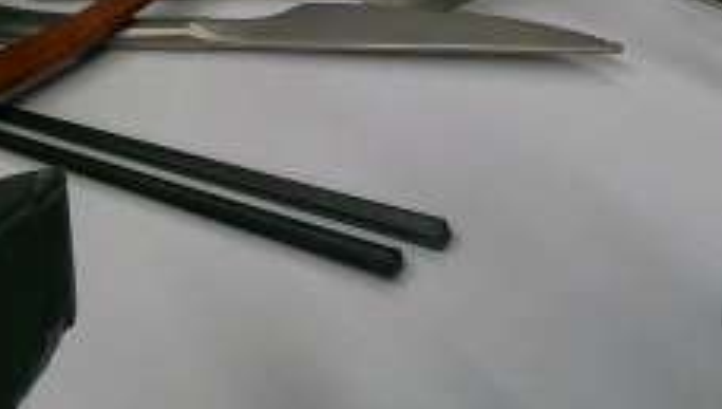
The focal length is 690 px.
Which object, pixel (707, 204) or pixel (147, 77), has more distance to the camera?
Pixel (147, 77).

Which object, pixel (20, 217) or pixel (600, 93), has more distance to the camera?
Pixel (600, 93).

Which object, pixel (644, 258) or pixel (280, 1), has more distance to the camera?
Pixel (280, 1).

